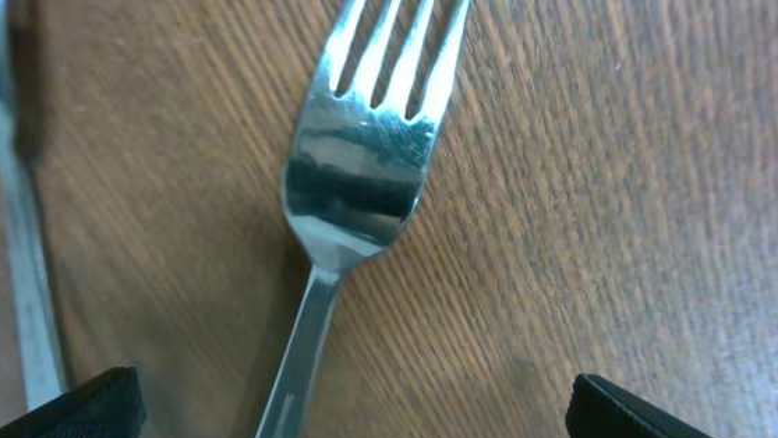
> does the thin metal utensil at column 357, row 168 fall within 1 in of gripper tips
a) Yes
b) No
b
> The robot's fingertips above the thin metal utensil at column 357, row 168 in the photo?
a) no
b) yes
a
